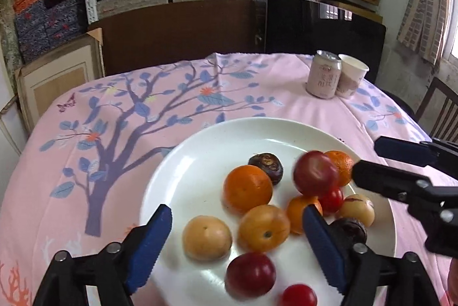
farther of the big yellow-orange fruit at pixel (265, 225) and the dark fruit at pixel (267, 162)	dark fruit
width of the big yellow-orange fruit at pixel (265, 225) (cm)	4.6
nearest pick (the white plate at pixel (187, 181), the paper cup at pixel (354, 70))	white plate
straight-line distance the big yellow-orange fruit at pixel (265, 225) to the paper cup at pixel (354, 70) (cm)	36.2
